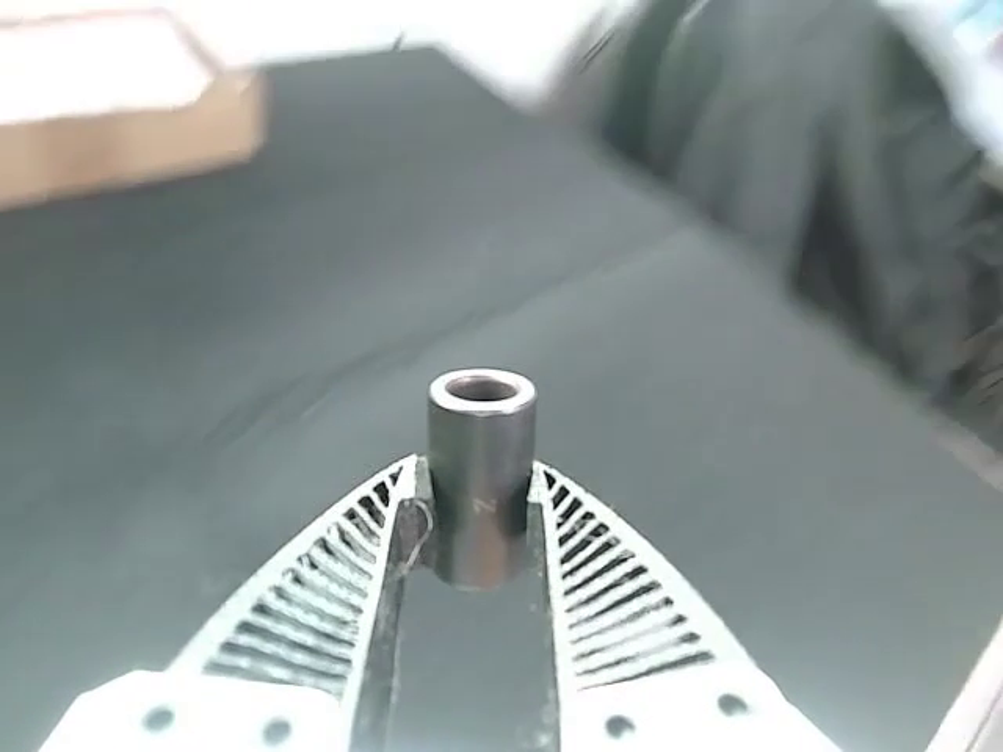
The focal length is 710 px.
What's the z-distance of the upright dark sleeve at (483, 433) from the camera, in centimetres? about 12.2 cm
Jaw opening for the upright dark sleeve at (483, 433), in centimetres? about 1.8 cm
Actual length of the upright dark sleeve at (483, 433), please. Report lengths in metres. about 0.041 m
